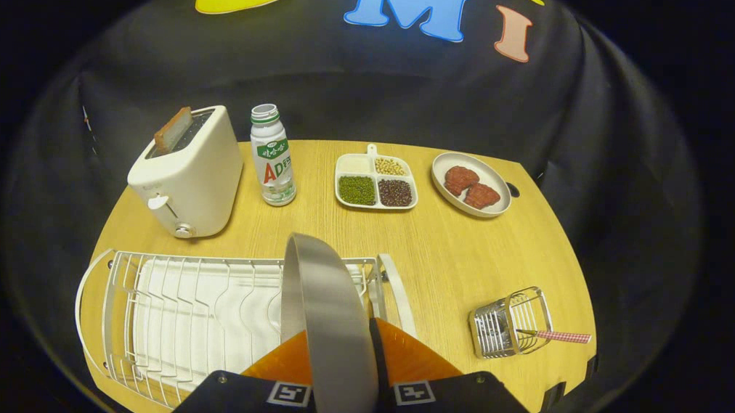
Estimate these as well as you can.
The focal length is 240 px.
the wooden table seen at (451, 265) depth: 0.375 m.
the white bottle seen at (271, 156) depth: 0.312 m.
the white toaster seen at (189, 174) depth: 0.231 m.
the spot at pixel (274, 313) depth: 0.261 m.
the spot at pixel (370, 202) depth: 0.425 m.
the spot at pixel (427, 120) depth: 0.705 m.
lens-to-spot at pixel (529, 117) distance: 0.727 m.
